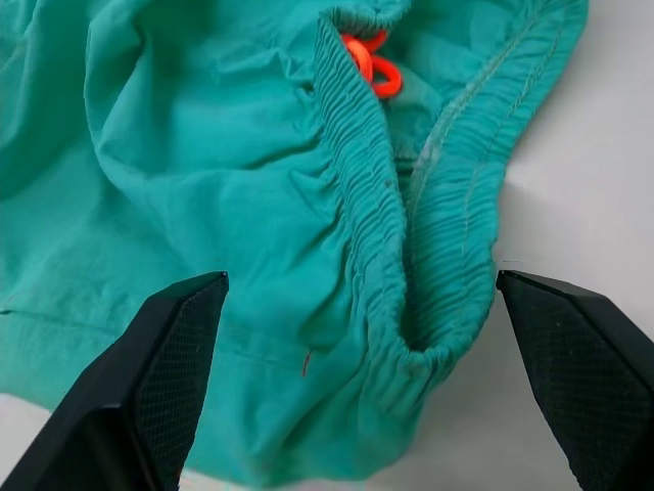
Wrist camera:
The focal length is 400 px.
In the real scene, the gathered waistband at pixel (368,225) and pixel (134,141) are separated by 9.6 cm, point to point.
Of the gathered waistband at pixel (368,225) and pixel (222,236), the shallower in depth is the gathered waistband at pixel (368,225).
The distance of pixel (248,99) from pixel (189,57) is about 4.1 cm.
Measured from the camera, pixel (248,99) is 14.5 cm away.
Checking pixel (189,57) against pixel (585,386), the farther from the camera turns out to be pixel (189,57).
